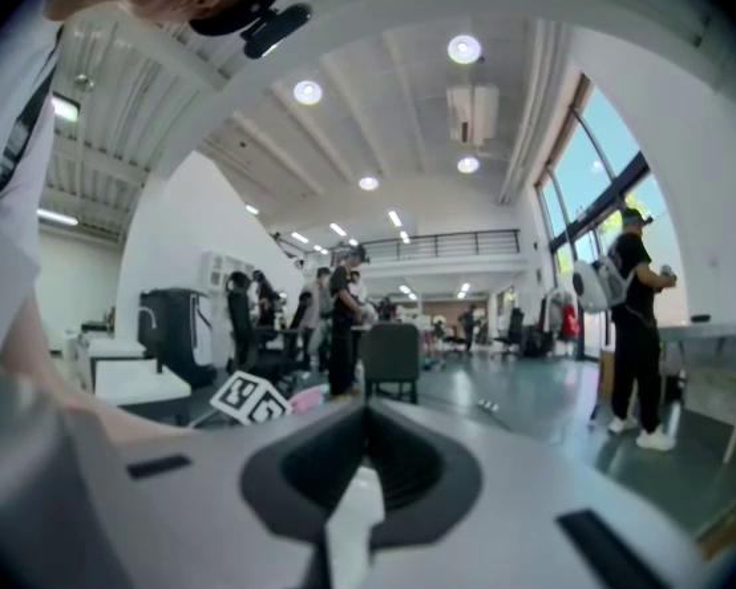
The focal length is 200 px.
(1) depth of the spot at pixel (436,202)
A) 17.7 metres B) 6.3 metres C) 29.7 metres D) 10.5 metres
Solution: B
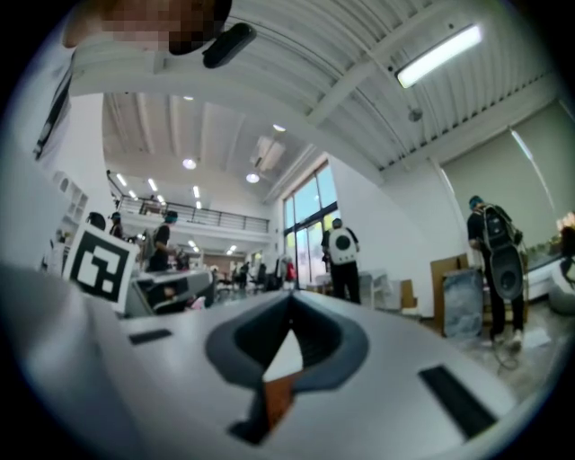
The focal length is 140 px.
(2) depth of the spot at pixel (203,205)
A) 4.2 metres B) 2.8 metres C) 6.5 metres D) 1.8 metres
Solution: C
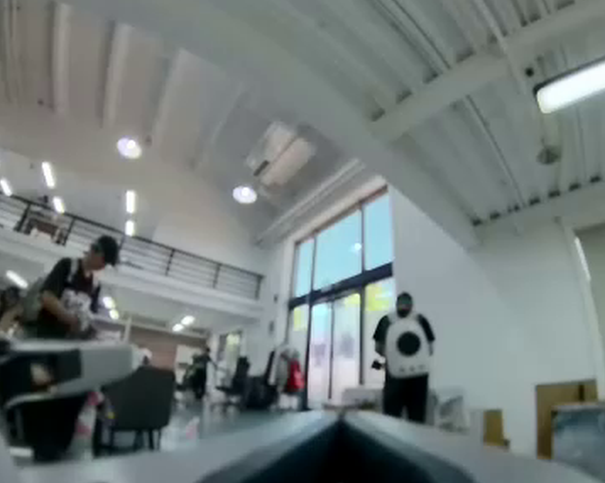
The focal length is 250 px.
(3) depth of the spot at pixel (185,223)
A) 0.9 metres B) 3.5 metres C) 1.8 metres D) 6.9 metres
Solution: D
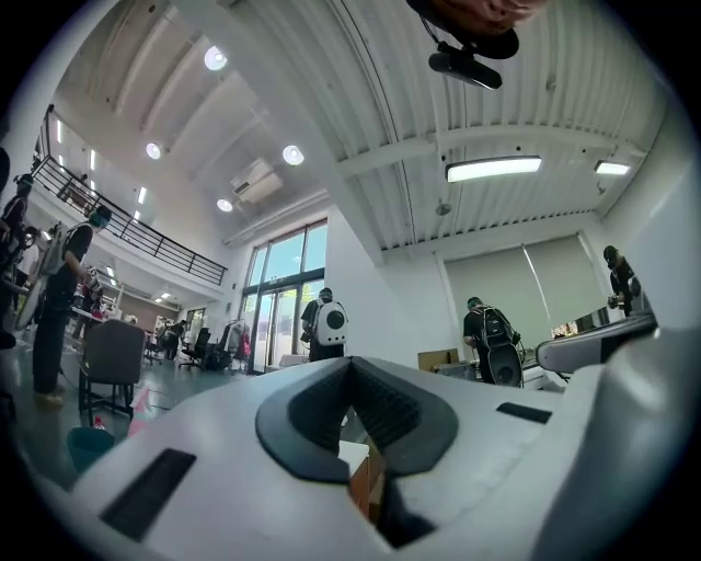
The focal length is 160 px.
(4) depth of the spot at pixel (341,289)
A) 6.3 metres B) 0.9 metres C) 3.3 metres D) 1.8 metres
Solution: C
